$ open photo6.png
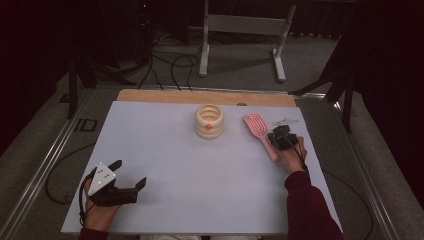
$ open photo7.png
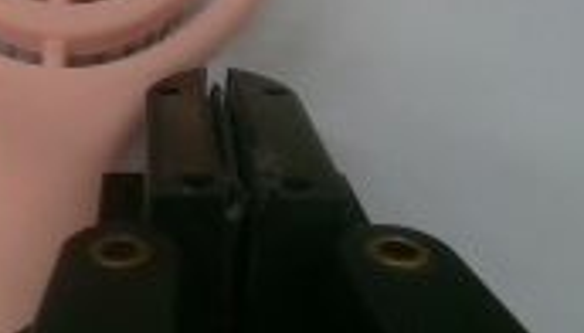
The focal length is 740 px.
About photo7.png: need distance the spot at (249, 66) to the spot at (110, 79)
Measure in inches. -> The spot at (249, 66) and the spot at (110, 79) sit about 2.1 in from each other.
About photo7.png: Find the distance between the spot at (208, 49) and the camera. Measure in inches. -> The camera sees the spot at (208, 49) at a depth of 3.8 in.
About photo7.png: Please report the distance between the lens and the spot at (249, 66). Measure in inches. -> Judging by eye, the spot at (249, 66) is 5.6 in from the camera.
